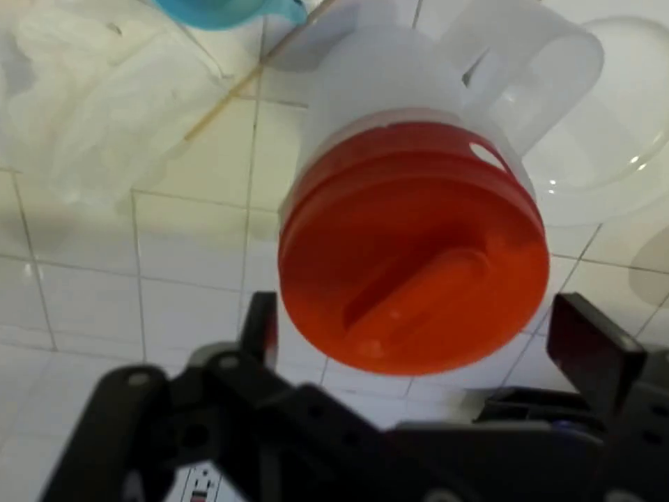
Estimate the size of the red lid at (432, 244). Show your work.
Physical size ≈ 11.0 cm
Endpoints: (279, 271), (542, 226)
Size in the image = √((542 − 279)² + (271 − 226)²) = 267 px
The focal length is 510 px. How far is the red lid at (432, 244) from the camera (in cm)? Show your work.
Distance = focal length × physical size ÷ size in the image = 510 × 11.0 ÷ 267 = 21.0 cm
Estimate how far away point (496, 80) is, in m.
0.223
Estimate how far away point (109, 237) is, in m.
0.538
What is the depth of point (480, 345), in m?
0.238
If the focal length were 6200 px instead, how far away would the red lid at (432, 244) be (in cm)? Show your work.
Distance = focal length × physical size ÷ size in the image = 6200 × 11.0 ÷ 267 = 255.4 cm
